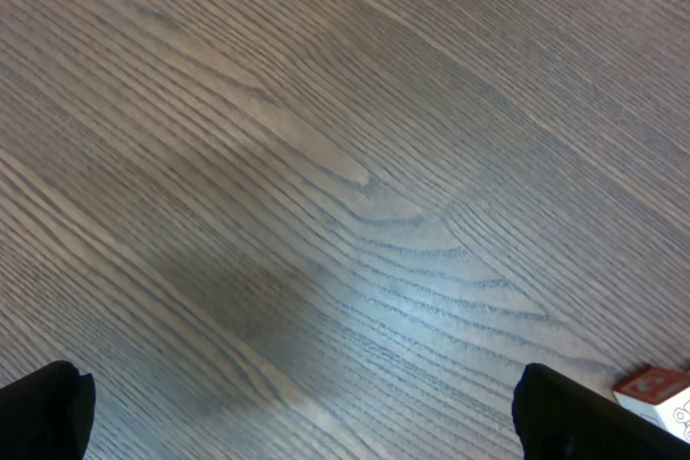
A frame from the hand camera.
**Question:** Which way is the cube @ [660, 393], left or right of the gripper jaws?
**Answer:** right

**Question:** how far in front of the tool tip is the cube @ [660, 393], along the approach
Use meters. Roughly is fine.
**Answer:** 0.09 m

